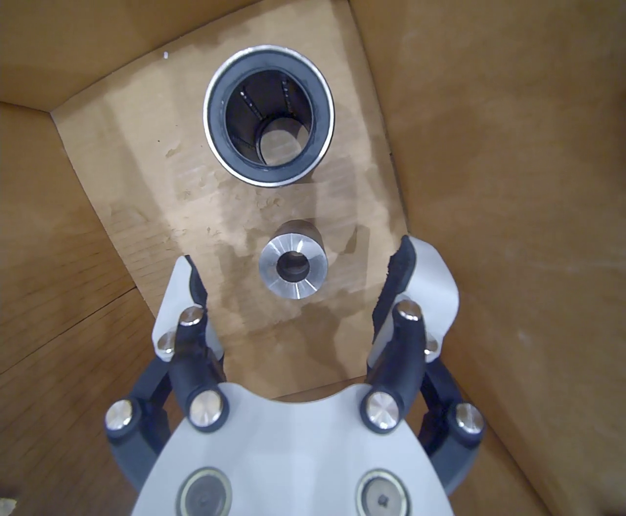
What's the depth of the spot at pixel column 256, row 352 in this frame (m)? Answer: 0.199 m.
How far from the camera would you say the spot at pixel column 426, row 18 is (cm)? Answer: 7.8 cm.
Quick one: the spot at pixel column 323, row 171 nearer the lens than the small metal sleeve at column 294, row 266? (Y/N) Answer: N.
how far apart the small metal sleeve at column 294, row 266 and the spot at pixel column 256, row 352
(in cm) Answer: 10.8 cm.
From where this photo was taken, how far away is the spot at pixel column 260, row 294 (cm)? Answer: 18.5 cm.
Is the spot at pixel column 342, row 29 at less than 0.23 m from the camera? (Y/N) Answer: Y.
